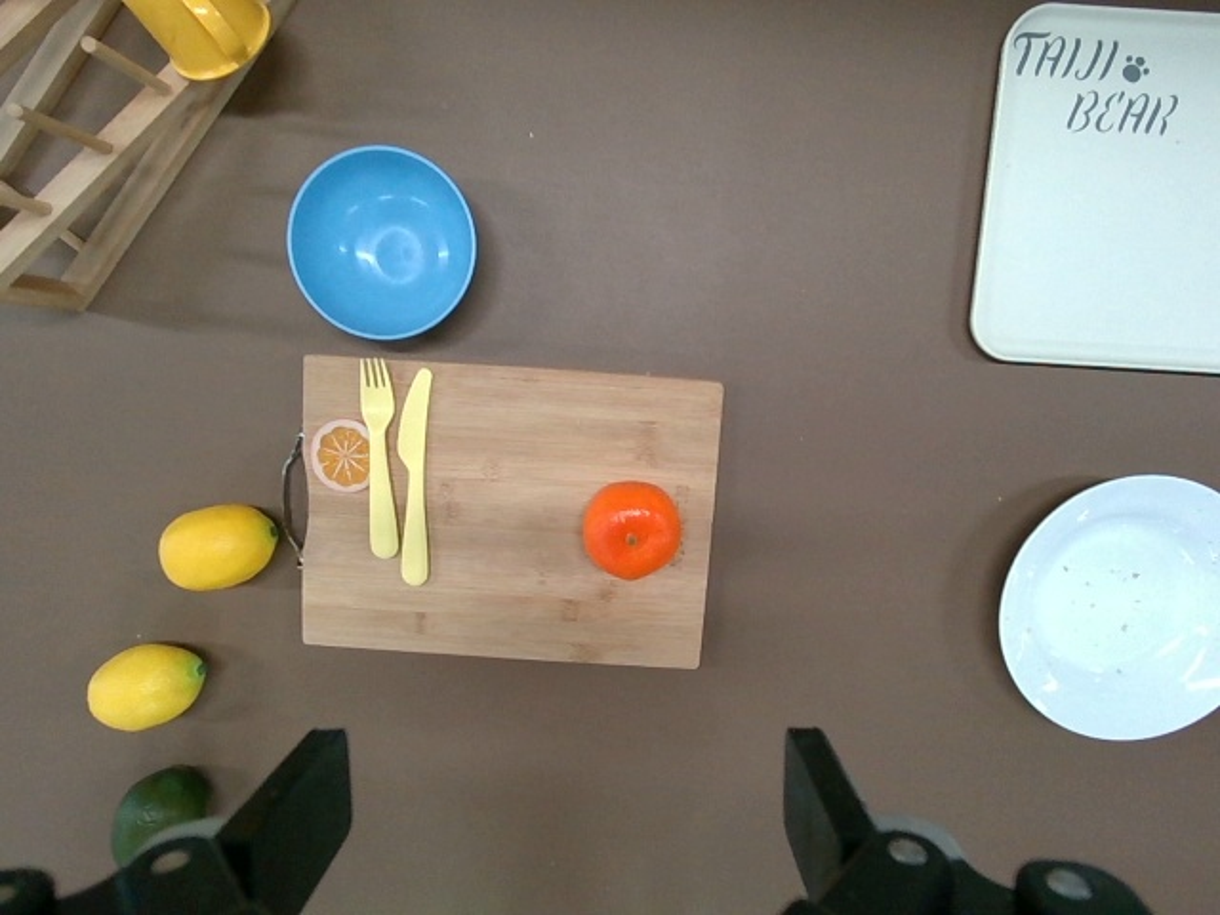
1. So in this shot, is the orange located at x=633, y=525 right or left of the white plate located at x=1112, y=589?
left
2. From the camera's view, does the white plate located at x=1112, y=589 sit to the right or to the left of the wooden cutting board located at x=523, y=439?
right
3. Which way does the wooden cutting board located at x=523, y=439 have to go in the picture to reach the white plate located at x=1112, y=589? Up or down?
down
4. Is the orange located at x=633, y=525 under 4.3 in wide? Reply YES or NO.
YES
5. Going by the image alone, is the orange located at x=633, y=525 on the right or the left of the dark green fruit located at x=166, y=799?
right
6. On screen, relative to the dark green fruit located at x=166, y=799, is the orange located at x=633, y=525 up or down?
up
